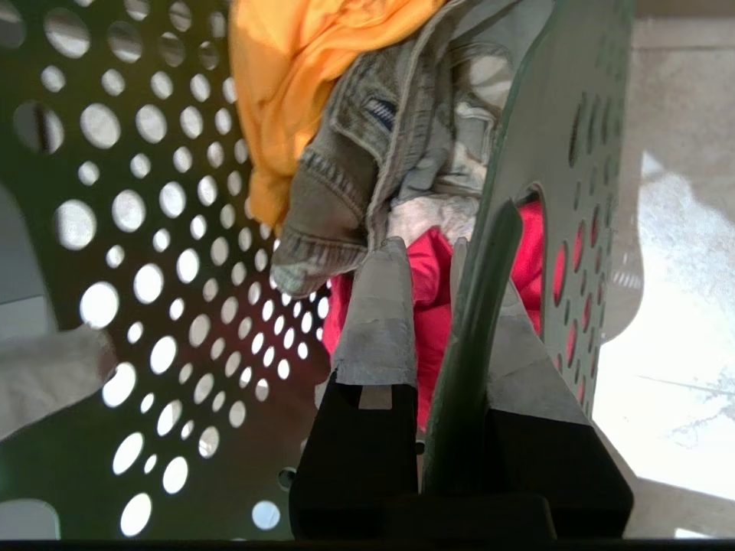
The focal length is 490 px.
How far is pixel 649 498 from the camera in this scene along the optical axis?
53.6 centimetres

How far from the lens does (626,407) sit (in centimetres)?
53.0

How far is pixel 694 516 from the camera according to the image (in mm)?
518

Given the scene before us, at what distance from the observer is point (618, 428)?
53.9cm
